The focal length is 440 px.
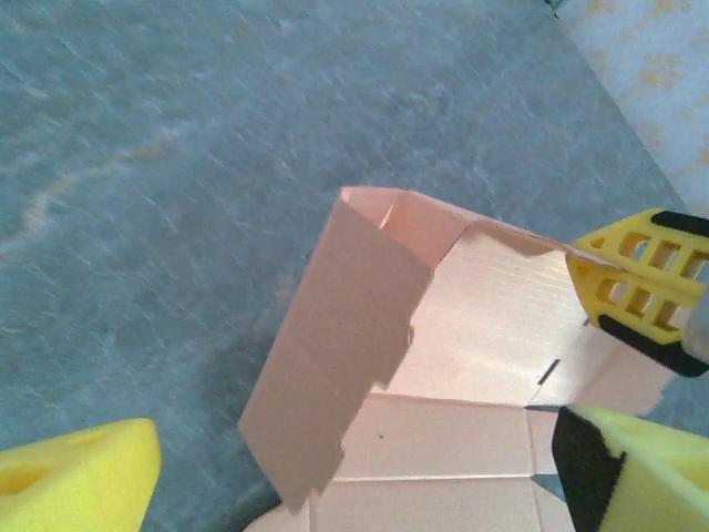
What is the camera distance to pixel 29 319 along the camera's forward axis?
167 mm

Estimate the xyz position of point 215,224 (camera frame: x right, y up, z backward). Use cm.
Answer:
(-6.8, 2.2, -22.2)

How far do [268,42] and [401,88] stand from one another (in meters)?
0.112

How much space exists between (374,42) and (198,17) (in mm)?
147

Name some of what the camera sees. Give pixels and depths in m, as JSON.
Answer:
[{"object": "paper box", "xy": [334, 355], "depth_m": 0.135}]

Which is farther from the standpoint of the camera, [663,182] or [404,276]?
[663,182]

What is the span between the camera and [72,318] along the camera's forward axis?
0.572 ft

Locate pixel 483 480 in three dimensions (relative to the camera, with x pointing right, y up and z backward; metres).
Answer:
(0.072, -0.115, -0.232)

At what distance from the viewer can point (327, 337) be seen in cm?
13.7

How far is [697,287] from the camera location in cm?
14.3

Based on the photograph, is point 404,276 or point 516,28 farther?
point 516,28

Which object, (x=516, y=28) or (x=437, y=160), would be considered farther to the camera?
(x=516, y=28)

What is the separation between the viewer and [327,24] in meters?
0.340

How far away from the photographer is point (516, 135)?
40.8 centimetres

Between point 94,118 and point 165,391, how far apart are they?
14.0 cm

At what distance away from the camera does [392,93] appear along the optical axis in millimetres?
343

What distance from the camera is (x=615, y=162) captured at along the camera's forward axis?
49.3 cm

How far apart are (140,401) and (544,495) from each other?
224 millimetres
